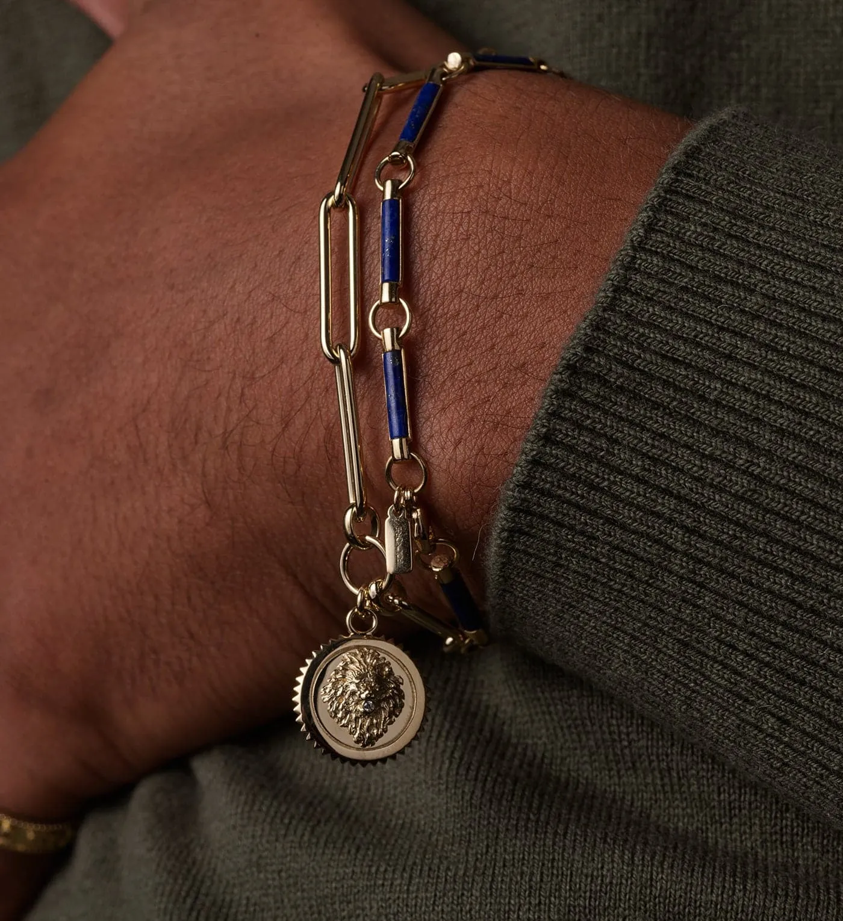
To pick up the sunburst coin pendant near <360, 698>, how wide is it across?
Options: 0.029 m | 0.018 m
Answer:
0.018 m
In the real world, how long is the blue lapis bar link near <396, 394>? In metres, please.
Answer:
0.018 m
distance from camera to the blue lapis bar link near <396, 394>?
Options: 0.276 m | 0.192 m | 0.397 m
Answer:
0.192 m
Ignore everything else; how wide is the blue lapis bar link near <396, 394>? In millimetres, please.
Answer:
3 mm
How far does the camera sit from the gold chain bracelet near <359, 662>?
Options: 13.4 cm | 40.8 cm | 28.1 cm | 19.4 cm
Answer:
19.4 cm
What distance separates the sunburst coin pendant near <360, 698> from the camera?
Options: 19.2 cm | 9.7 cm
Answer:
19.2 cm
